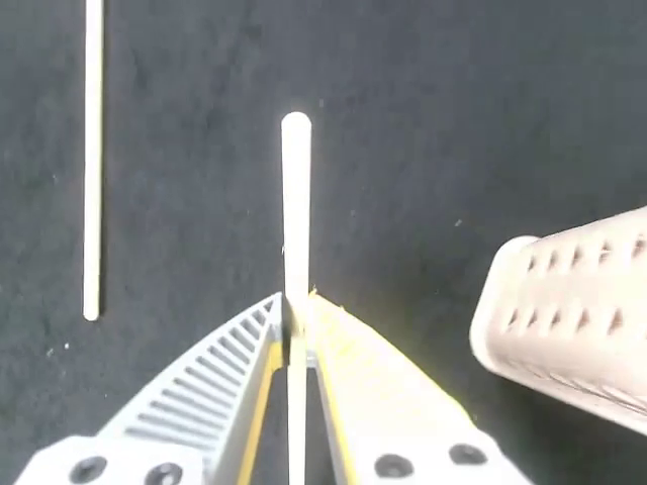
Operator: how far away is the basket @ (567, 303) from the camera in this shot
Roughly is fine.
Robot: 177 mm
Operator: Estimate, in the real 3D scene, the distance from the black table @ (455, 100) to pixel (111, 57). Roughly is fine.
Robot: 188 mm
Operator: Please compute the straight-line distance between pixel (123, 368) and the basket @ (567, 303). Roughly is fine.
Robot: 197 mm
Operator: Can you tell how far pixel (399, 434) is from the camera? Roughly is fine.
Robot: 81 mm
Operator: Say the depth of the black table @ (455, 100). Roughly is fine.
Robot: 258 mm
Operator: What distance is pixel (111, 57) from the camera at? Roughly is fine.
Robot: 245 mm
